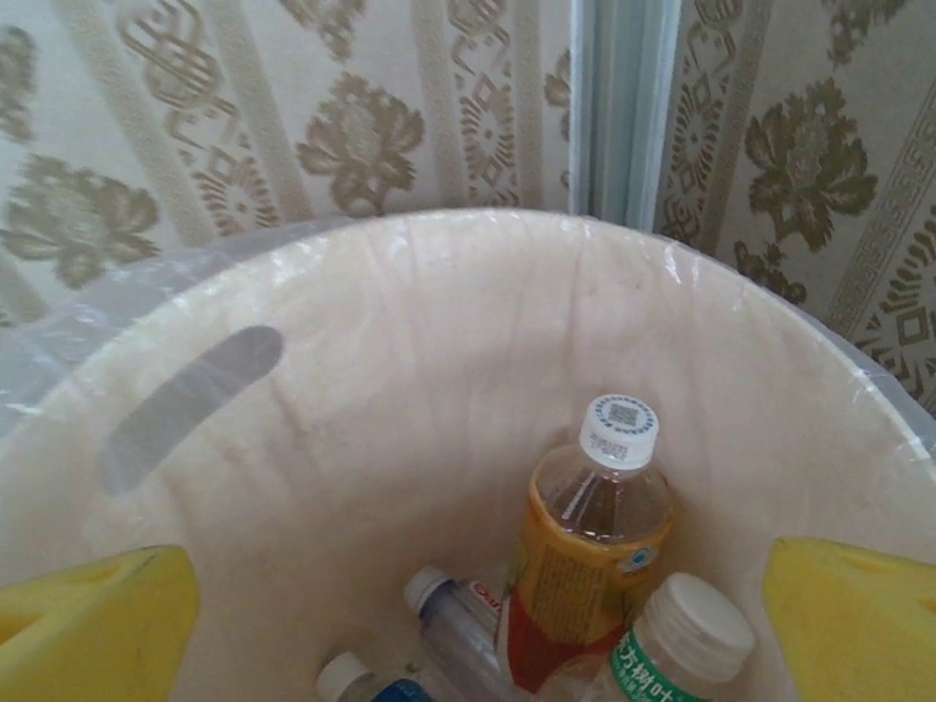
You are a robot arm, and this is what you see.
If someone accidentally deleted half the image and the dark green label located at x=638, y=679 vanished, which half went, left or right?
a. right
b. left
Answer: a
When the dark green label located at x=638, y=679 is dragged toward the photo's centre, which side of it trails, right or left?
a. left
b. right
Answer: b
